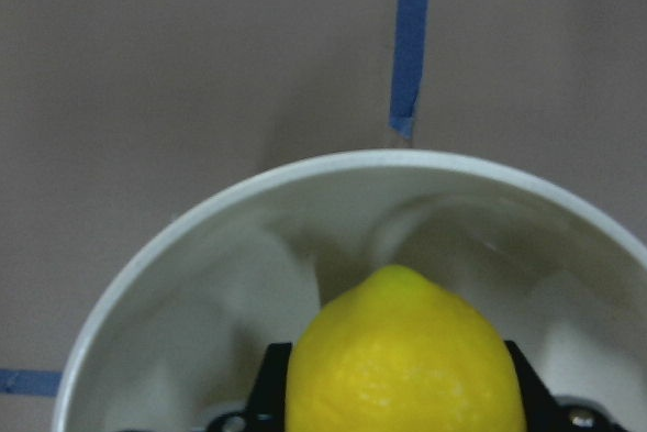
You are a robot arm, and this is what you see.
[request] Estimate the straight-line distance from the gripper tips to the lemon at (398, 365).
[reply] around 5.4 centimetres
